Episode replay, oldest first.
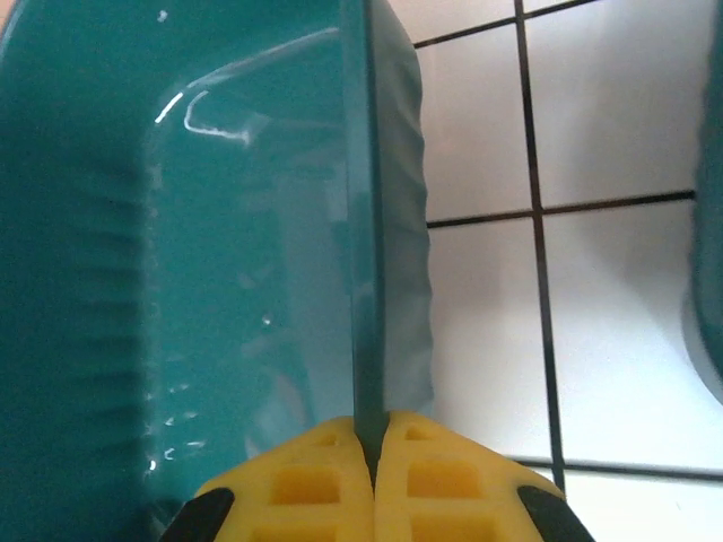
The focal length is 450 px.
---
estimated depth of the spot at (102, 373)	0.196 metres
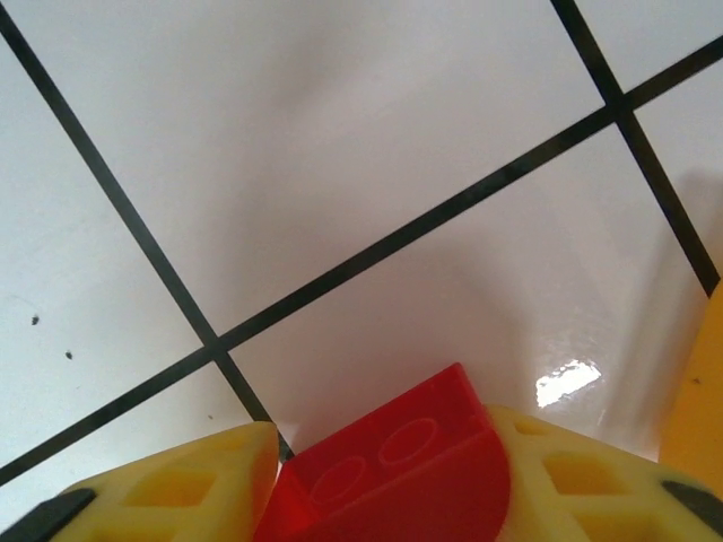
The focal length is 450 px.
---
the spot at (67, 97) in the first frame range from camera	0.186 metres
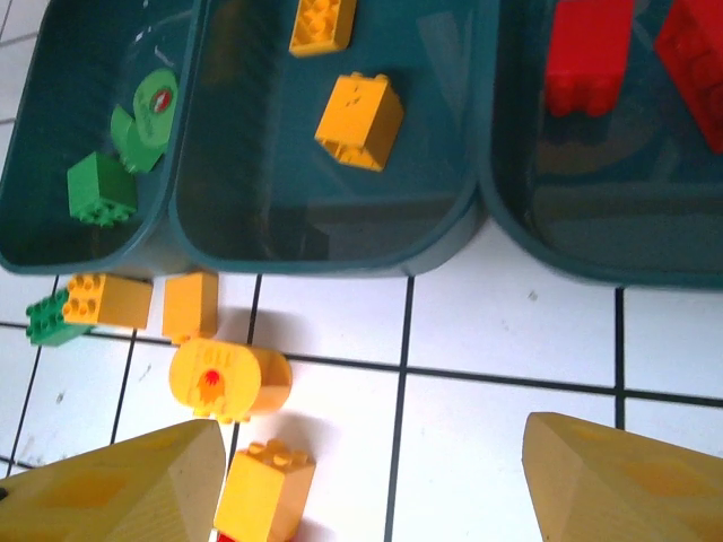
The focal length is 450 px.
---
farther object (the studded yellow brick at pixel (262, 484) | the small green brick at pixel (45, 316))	The small green brick
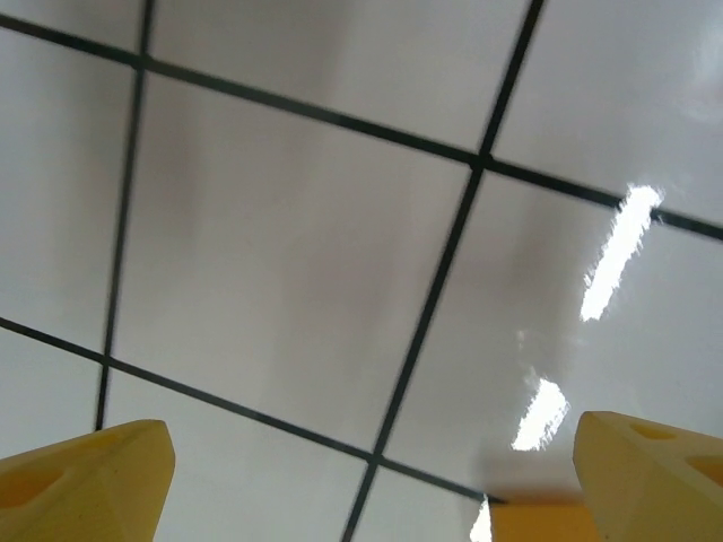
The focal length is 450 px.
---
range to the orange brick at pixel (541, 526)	0.127 metres
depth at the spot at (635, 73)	0.107 metres
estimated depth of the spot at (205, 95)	0.126 metres
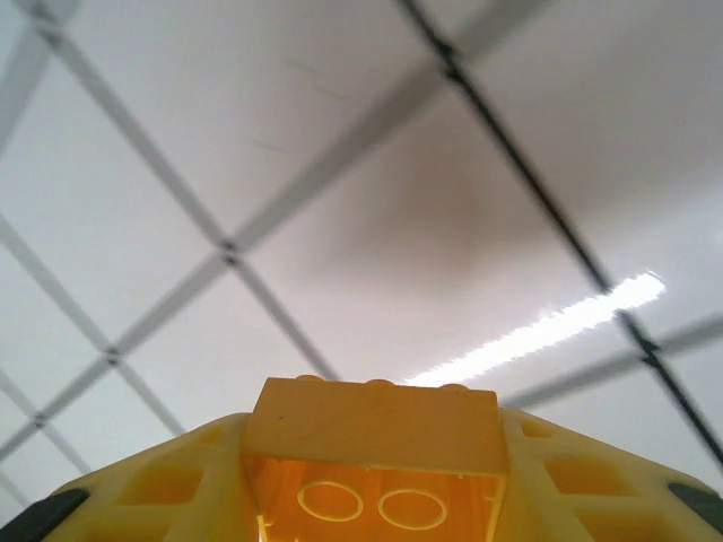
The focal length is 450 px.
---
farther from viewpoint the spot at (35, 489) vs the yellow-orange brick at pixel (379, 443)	The spot at (35, 489)
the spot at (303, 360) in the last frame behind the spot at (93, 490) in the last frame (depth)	0.111 metres
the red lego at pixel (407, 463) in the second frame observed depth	0.079 metres
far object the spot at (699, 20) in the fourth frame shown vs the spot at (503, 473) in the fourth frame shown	The spot at (503, 473) in the fourth frame shown
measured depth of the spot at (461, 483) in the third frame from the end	0.210 metres
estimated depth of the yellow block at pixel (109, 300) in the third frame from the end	0.286 metres
